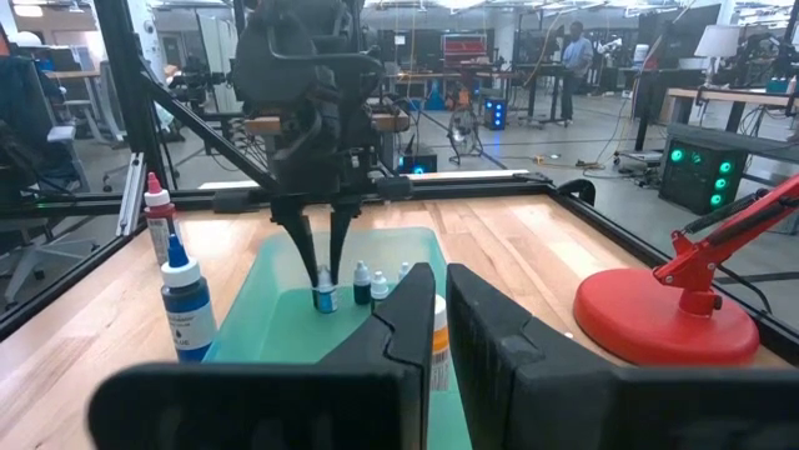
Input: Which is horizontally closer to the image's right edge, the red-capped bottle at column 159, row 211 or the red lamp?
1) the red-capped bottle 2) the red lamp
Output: 2) the red lamp
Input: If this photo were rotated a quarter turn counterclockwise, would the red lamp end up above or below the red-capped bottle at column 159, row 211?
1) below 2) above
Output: 2) above
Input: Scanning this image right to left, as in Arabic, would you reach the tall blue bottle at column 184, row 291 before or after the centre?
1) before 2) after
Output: 2) after
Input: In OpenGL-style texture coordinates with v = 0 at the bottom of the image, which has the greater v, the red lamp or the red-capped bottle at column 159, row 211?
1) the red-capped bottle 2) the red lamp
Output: 1) the red-capped bottle
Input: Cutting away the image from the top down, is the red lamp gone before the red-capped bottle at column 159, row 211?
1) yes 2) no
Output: 2) no
